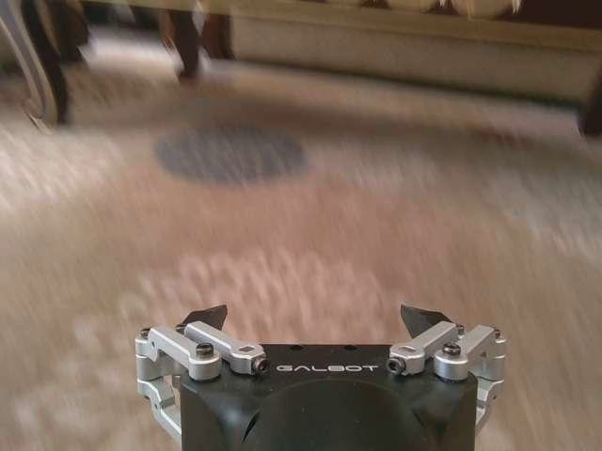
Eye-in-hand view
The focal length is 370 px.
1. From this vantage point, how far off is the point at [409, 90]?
1.71m
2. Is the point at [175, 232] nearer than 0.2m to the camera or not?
no
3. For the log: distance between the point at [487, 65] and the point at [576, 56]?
0.33m
